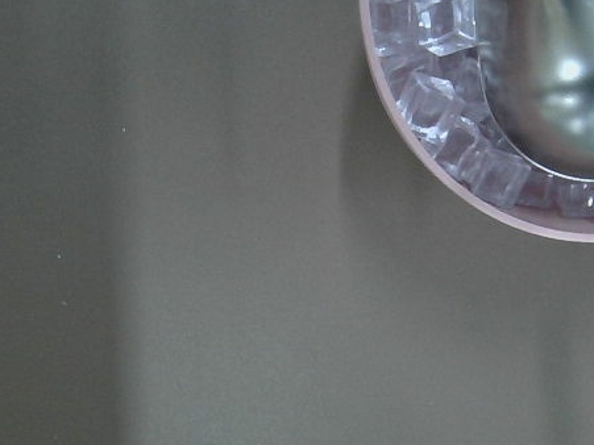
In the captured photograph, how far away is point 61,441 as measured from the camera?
33.2cm

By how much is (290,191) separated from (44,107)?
133 millimetres

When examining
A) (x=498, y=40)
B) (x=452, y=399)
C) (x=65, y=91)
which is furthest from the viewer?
(x=452, y=399)

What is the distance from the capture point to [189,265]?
0.330m

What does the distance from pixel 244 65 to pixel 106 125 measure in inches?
3.08

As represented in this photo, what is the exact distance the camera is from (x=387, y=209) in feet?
1.094

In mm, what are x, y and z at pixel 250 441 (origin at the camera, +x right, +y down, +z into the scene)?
(-26, 123, 337)

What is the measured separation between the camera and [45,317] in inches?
12.88

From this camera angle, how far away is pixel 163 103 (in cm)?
32.4

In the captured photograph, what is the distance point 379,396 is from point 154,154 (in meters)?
0.182

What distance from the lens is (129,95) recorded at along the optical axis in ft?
1.058

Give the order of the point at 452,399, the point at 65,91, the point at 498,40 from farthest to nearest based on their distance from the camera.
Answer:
the point at 452,399 → the point at 65,91 → the point at 498,40

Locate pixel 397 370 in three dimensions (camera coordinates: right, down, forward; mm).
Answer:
(57, 84, 339)

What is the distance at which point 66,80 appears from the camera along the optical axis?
32.0 cm

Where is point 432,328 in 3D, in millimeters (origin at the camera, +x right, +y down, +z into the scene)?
(77, 60, 339)

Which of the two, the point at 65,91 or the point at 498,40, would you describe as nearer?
the point at 498,40

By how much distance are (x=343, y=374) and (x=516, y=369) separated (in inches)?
3.99

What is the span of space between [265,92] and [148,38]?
0.065 metres

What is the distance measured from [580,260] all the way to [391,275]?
4.31 inches

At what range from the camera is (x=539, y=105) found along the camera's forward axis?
246mm

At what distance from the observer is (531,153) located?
0.845 feet

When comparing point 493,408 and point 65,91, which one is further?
point 493,408

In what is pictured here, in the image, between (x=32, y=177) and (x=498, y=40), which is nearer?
(x=498, y=40)
